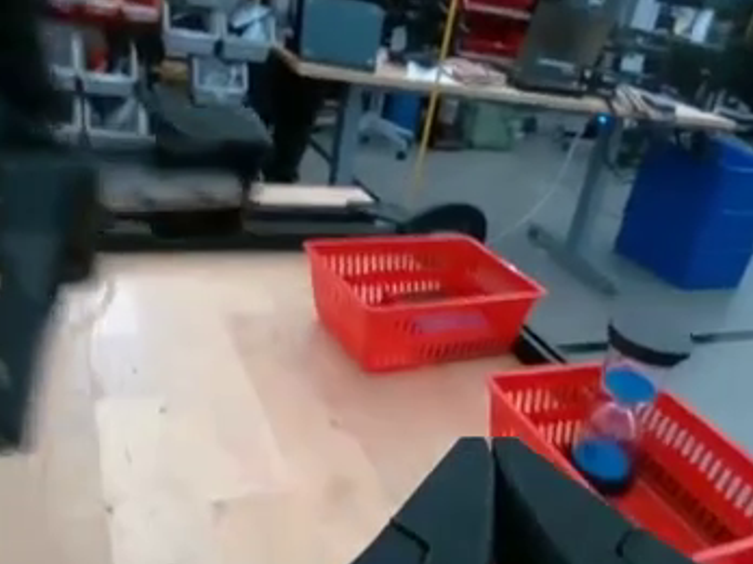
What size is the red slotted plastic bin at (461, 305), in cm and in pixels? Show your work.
True size ≈ 16.4 cm
Opposite edges: (317, 307), (540, 296)
Size in pixels = sqrt((540 - 317)^2 + (307 - 296)^2) = 223 px
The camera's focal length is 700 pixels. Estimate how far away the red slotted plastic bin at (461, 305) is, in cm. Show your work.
Distance from the camera = focal length * true size / size in pixels = 700 * 16.4 / 223 = 51.5 cm
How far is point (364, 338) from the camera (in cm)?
47.2
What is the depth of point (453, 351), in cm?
51.1
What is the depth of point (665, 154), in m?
2.943
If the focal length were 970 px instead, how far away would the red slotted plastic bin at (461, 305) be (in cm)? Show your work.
Distance from the camera = focal length * true size / size in pixels = 970 * 16.4 / 223 = 71.3 cm
